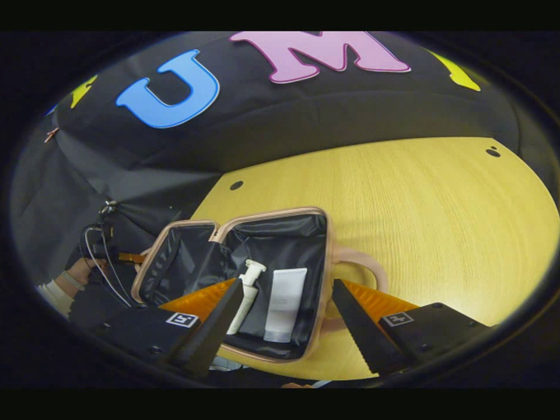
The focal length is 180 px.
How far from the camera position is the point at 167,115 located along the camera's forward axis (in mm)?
388

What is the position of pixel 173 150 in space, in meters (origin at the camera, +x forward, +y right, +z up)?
(0.516, -0.388, 0.256)

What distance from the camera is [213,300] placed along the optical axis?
10.2cm

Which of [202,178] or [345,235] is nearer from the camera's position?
[345,235]

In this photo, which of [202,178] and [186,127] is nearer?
[186,127]

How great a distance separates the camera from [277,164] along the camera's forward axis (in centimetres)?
61.6

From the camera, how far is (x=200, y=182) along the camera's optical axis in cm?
67.1

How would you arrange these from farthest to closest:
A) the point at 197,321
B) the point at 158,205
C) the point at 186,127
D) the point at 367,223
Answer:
the point at 158,205 > the point at 186,127 > the point at 367,223 > the point at 197,321

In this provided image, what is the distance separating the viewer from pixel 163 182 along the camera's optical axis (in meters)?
0.583

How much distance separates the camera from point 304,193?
0.453m

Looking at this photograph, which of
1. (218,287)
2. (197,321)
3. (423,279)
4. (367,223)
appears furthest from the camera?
(367,223)

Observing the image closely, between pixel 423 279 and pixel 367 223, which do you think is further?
pixel 367 223

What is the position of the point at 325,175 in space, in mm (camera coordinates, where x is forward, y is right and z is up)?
(472, 124, 111)

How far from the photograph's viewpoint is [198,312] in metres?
0.080

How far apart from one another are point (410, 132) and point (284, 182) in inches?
19.98

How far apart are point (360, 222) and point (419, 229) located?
0.129 m

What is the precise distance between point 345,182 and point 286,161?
0.263 meters

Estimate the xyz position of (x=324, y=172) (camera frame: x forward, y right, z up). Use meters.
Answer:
(0.481, 0.124, 0.121)

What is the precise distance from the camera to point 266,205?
48.8cm

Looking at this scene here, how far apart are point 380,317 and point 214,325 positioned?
3.79 inches

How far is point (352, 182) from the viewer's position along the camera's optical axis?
413mm

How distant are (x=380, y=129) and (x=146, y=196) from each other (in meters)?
0.927

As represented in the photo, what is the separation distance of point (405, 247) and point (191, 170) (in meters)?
0.720
